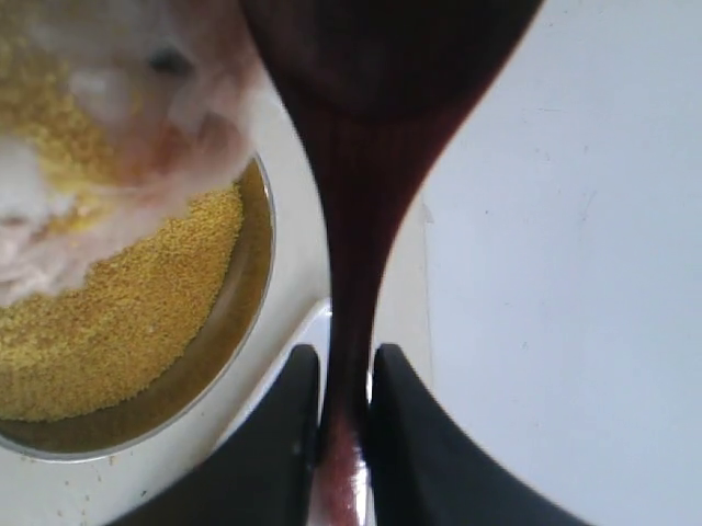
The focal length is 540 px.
closer one? the spot at (182, 288) / the wooden spoon seen at (352, 218)
Reply in plain English.

The wooden spoon seen at (352, 218), by the look of it.

Distance from the millet seen at (121, 319) to the wooden spoon seen at (352, 218)? Tell me briefly.

Best guess: 16.4 cm.

What depth would a depth sensor at the camera report for the millet seen at (121, 319)? Answer in a sentence.

It's roughly 22.1 cm from the lens.

Which is closer to the camera if you compare the spot at (555, 114) and the spot at (491, 354)? Answer in a sentence.

The spot at (555, 114) is in front.

what depth is the spot at (666, 31) at
Answer in a sentence.

It's roughly 35.0 cm from the lens.

